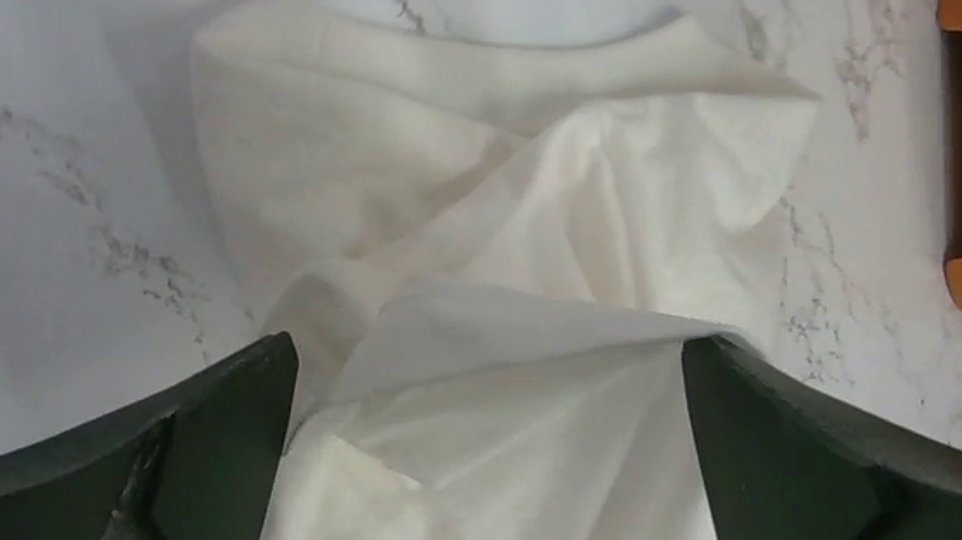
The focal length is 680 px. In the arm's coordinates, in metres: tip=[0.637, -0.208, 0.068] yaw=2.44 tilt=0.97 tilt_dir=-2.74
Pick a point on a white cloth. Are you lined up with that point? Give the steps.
White cloth: pixel (488, 236)
Where the gripper would land if lowered straight down: (485, 342)
Gap right in the image ≈ 0.028 m
Gap up in the image ≈ 0.022 m
Image right, in the arm's axes = (cos(yaw), sin(yaw)) = (cos(2.44), sin(2.44)) = (-0.764, 0.645)
Image up, in the arm's axes = (-sin(yaw), cos(yaw)) = (-0.645, -0.764)
Move = gap right · image right + gap up · image up = 0.028 · (-0.764, 0.645) + 0.022 · (-0.645, -0.764) = (-0.036, 0.001) m
New position = tip + move = (0.637, -0.208) + (-0.036, 0.001) = (0.601, -0.207) m
Distance to move = √((-0.036)² + 0.001²) = 0.036 m
Lined up (within 0.02 m)? 0.036 ≥ 0.02, so no
